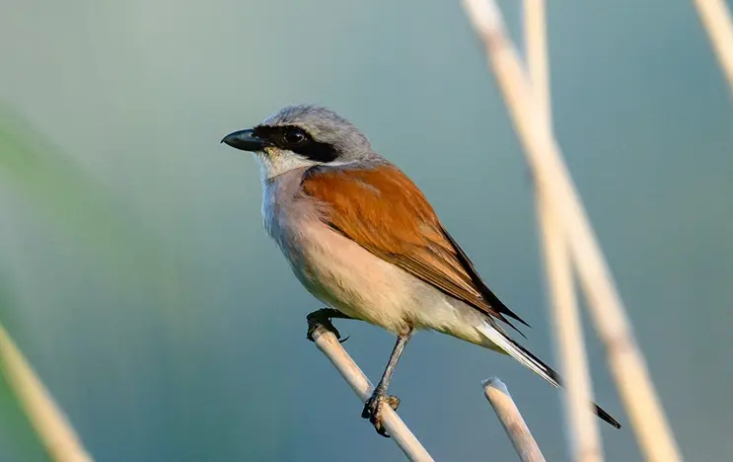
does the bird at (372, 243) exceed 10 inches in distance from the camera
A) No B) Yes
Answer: B) Yes
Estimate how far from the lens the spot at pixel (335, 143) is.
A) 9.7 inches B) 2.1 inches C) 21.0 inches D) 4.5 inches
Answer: C) 21.0 inches
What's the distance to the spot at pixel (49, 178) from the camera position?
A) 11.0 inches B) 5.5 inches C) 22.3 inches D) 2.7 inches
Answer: A) 11.0 inches
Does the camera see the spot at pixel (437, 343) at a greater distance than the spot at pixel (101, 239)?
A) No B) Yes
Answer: B) Yes
